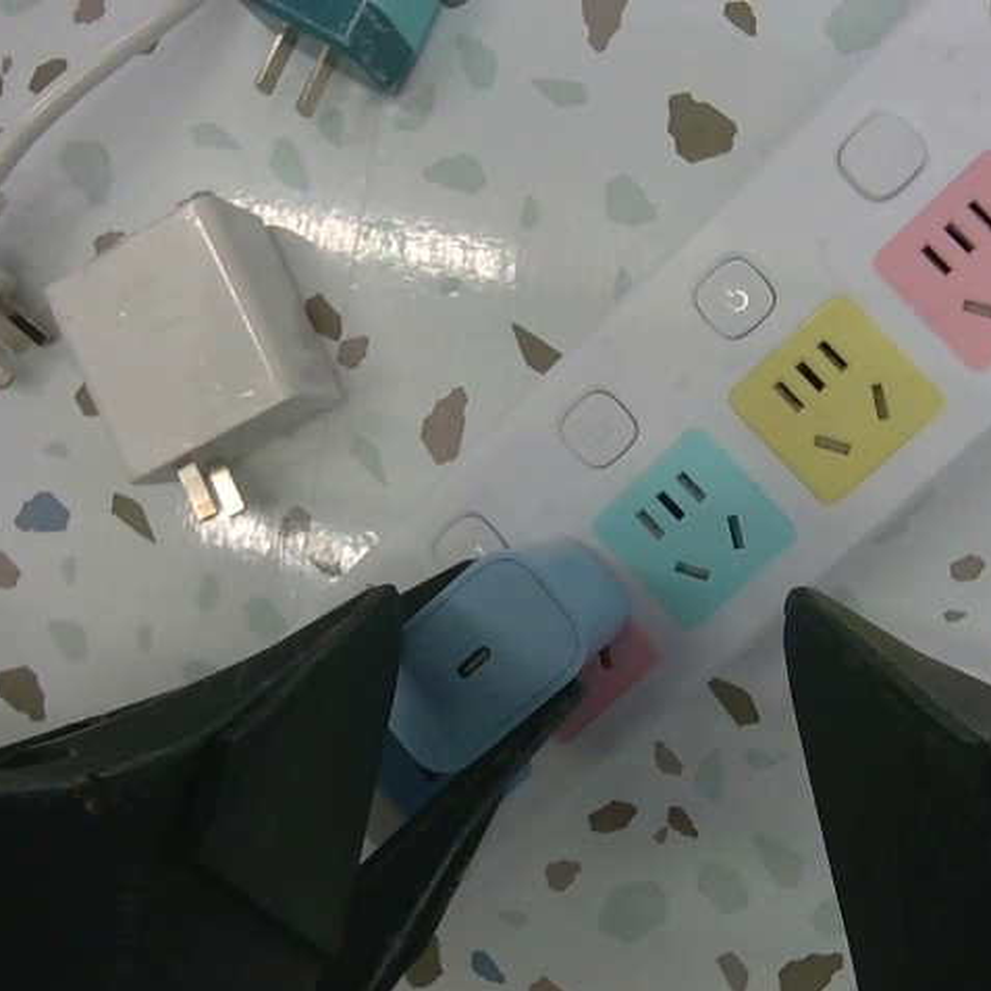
Discarding the one that sits higher in the picture, which of the blue charger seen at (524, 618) or the plug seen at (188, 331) is kept? -> The blue charger.
Which side edge, left or right, could the plug reach with the shorter sideways trip? -> Left.
If this photo were rotated 90 degrees clockwise, would the blue charger be below or above the plug? -> Below.
